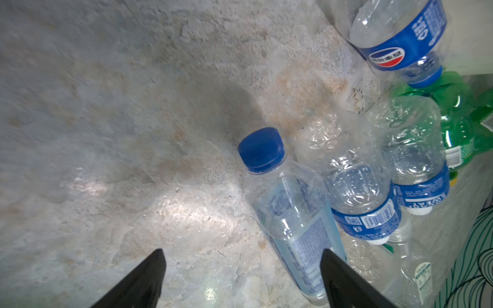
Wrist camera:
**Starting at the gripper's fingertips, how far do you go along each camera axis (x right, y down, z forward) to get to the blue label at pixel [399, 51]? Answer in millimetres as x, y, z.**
137, -137, 55

